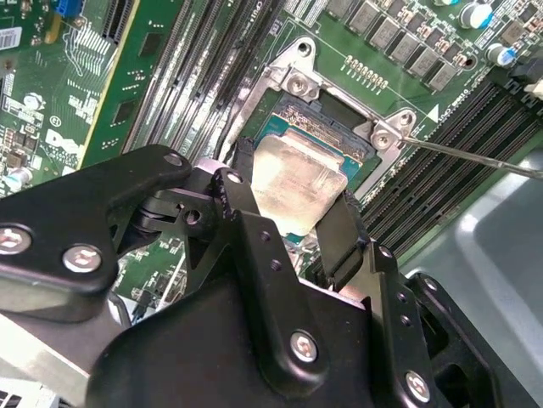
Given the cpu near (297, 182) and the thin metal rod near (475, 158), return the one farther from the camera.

The cpu is further away.

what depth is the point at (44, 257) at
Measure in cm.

Around 5.6 centimeters.

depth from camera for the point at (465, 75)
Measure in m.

It's roughly 0.141 meters from the lens.

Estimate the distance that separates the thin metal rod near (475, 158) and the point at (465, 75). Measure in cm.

Close to 4.8 centimeters.

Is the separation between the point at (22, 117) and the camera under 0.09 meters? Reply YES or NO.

NO

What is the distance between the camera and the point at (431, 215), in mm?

It's about 179 millimeters away.

